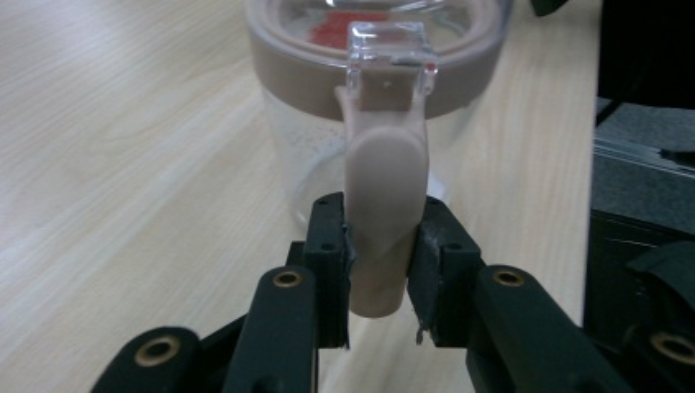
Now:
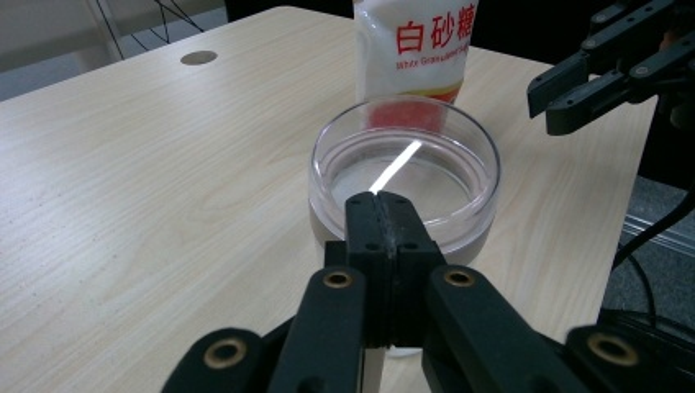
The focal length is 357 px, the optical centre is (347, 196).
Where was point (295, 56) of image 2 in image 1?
out of view
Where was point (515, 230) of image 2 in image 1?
[487, 113]
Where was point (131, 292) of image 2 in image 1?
[11, 251]
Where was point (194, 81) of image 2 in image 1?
[72, 1]
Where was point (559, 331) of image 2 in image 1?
[555, 205]
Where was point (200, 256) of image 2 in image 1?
[108, 193]
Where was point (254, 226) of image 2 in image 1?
[177, 150]
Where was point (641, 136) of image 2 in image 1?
[596, 11]
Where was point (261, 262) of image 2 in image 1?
[191, 189]
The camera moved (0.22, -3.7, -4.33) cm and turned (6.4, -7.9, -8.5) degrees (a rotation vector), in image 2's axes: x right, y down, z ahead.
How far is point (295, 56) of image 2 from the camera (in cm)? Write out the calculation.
Match in image 1: out of view, so can't triangulate
Estimated depth ≈ 47.8 cm
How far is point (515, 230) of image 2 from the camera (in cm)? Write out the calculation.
Match in image 1: (487, 113)
Lens distortion: small
Without the rotation = (487, 113) rotated by (-6.4, 7.9, 8.5) degrees = (553, 176)
Parallax in y = 176 − 230 = -54 px
Pixels from centre = 176 − 196 = -20 px
Depth = (focal length × move down − pixels from centre × move ahead) ÷ parallax = (357 × (-3.7) − (-20) × (-4.33)) ÷ (-54) = (-1320.9 − 86.6) ÷ (-54) = -1407.5 ÷ (-54) = 26.1 cm
